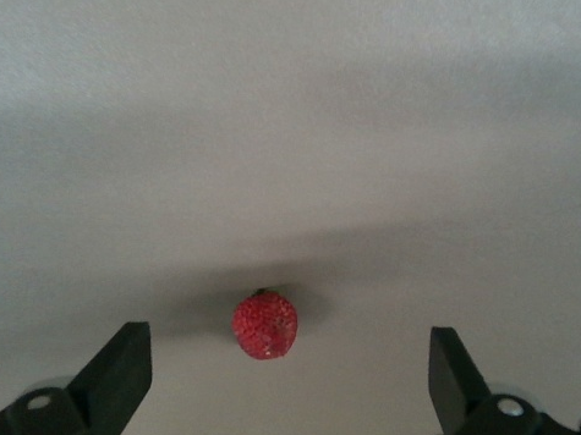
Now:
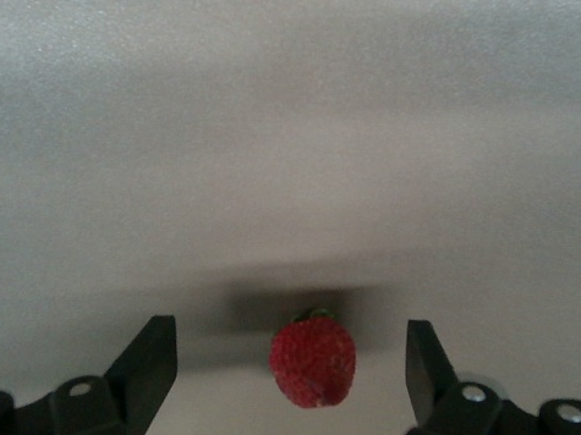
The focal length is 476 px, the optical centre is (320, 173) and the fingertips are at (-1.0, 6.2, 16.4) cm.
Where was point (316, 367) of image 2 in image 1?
[265, 325]
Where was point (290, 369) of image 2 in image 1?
[246, 328]
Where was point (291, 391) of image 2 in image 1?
[248, 345]
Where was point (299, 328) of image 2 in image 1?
[254, 299]
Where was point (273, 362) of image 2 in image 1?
[234, 324]
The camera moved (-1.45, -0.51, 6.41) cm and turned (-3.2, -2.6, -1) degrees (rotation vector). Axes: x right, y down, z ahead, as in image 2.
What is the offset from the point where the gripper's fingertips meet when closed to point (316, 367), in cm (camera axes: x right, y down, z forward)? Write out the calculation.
Same point in image 1: (265, 325)
Lens distortion: small
Without the rotation = (265, 325) rotated by (3.2, 2.6, 1) degrees = (285, 295)
Shift in y = 295 - 367 = -72 px
Pixels from centre = 295 - 173 = 122 px
Depth = (focal length * move down - pixels from centre * move ahead) / shift = (476 * (-0.51) - 122 * 6.41) / (-72) = (-242.76 - 782.02) / (-72) = -1024.78 / (-72) = 14.2 cm
Right of the camera = (x - centre x) * depth / focal length = (316 - 320) * 14.2 / 476 = -0.1 cm
Down from the camera = (y - centre y) * depth / focal length = (367 - 173) * 14.2 / 476 = 5.8 cm
From the fingertips = (right, down, depth) - fingertips = (-0.1, 5.8, 14.2) - (-1.0, 6.2, 16.4) = (0.9, -0.4, -2.2) cm
Is that point where the fingertips would close? yes
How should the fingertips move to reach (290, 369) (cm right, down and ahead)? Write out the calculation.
Same point in image 1: (246, 328)
Lens distortion: small
Without the rotation = (246, 328) rotated by (3.2, 2.6, 1) degrees = (267, 297)
Shift in y = 297 - 369 = -72 px
Pixels from centre = 297 - 173 = 124 px
Depth = (focal length * move down - pixels from centre * move ahead) / shift = (476 * (-0.51) - 124 * 6.41) / (-72) = (-242.76 - 794.84) / (-72) = -1037.6 / (-72) = 14.4 cm
Right of the camera = (x - centre x) * depth / focal length = (290 - 320) * 14.4 / 476 = -0.9 cm
Down from the camera = (y - centre y) * depth / focal length = (369 - 173) * 14.4 / 476 = 5.9 cm
From the fingertips = (right, down, depth) - fingertips = (-0.9, 5.9, 14.4) - (-1.0, 6.2, 16.4) = (0.1, -0.3, -2.0) cm
Is that point where the fingertips would close? yes
